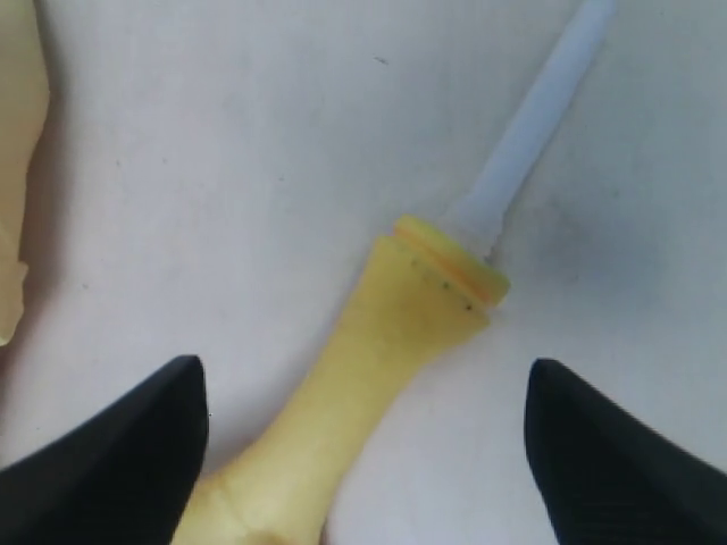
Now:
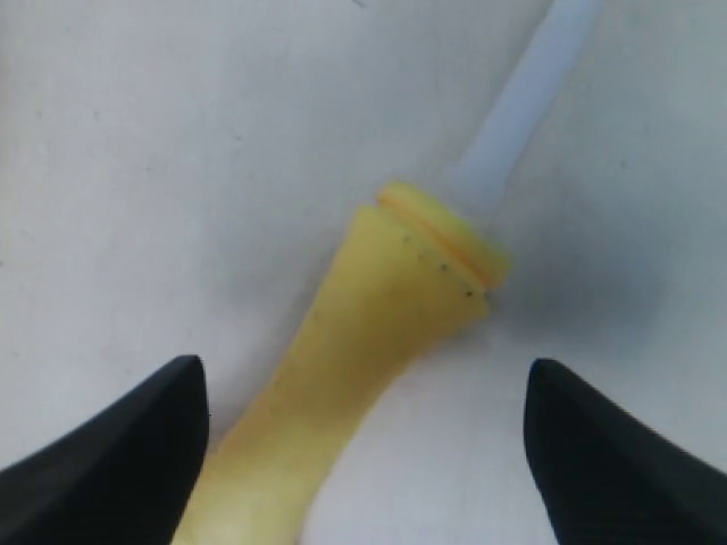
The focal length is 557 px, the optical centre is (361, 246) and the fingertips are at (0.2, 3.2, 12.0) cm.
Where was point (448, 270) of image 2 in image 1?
[449, 288]
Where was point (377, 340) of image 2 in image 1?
[391, 345]
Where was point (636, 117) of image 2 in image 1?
[633, 145]
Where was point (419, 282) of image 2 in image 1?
[425, 298]
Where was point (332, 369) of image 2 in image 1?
[353, 371]
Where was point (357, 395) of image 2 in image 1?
[376, 397]
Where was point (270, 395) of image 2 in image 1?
[302, 395]
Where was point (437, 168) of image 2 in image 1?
[448, 199]
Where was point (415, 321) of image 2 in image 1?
[423, 329]
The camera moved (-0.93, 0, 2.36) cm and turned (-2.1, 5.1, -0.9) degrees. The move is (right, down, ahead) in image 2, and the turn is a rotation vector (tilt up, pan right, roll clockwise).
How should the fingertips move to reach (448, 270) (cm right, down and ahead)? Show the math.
Same point in image 1: (449, 288)
Lens distortion: small
With the camera's turn undone = (449, 288) rotated by (2.1, -5.1, 0.9) degrees = (398, 268)
Disparity in x = 398 - 448 = -50 px
Pixels from centre = 398 - 361 = 37 px
Depth = (focal length · move right - pixels from centre · move ahead) / disparity = (557 · (-0.93) - 37 · 2.36) / (-50) = (-518.01 - 87.32) / (-50) = -605.33 / (-50) = 12.1 cm
Right of the camera = (x - centre x) · depth / focal length = (448 - 361) · 12.1 / 557 = 1.9 cm
Down from the camera = (y - centre y) · depth / focal length = (270 - 246) · 12.1 / 557 = 0.5 cm
Offset = (right, down, depth) - fingertips = (1.9, 0.5, 12.1) - (0.2, 3.2, 12.0) = (1.7, -2.7, 0.1) cm
Would closing now pinch that exact spot? no
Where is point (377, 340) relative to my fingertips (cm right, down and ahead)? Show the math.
Same point in image 1: (391, 345)
Lens distortion: small
With the camera's turn undone = (391, 345) rotated by (2.1, -5.1, 0.9) degrees = (340, 324)
Disparity in x = 340 - 377 = -37 px
Pixels from centre = 340 - 361 = -21 px
Depth = (focal length · move right - pixels from centre · move ahead) / disparity = (557 · (-0.93) - (-21) · 2.36) / (-37) = (-518.01 - (-49.56)) / (-37) = -468.45 / (-37) = 12.7 cm
Right of the camera = (x - centre x) · depth / focal length = (377 - 361) · 12.7 / 557 = 0.4 cm
Down from the camera = (y - centre y) · depth / focal length = (340 - 246) · 12.7 / 557 = 2.1 cm
Offset = (right, down, depth) - fingertips = (0.4, 2.1, 12.7) - (0.2, 3.2, 12.0) = (0.2, -1.1, 0.7) cm
Would closing now pinch that exact spot? maybe
